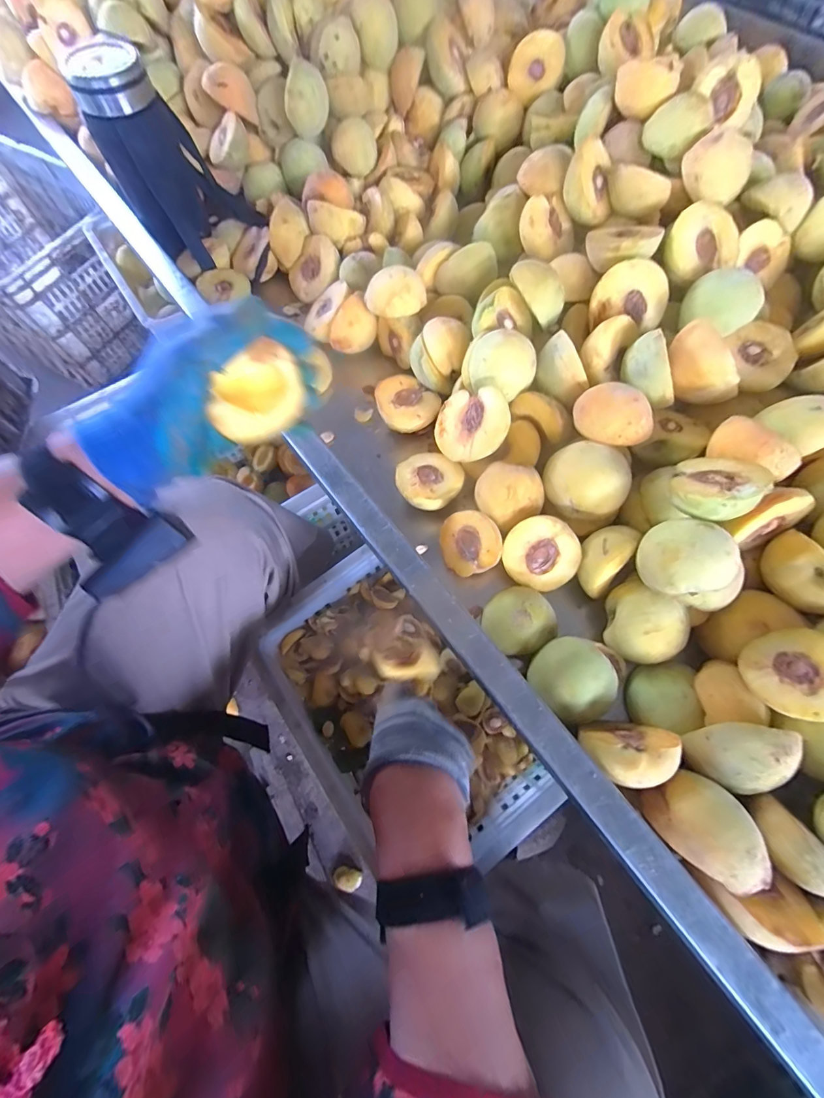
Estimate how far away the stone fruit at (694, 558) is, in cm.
29.4
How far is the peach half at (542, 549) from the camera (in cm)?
35.7
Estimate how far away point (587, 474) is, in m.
0.327
